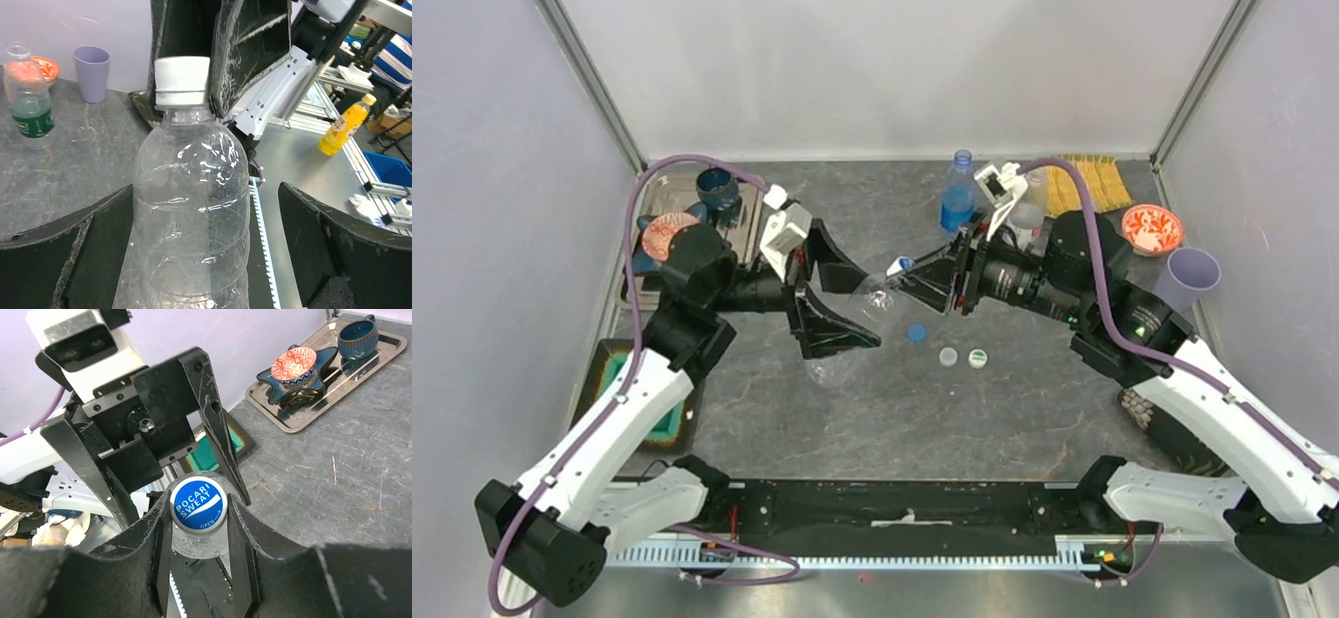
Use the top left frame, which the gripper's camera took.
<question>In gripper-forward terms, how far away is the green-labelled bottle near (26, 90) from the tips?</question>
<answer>28.5 centimeters.</answer>
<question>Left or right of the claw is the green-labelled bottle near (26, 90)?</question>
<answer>Left.</answer>
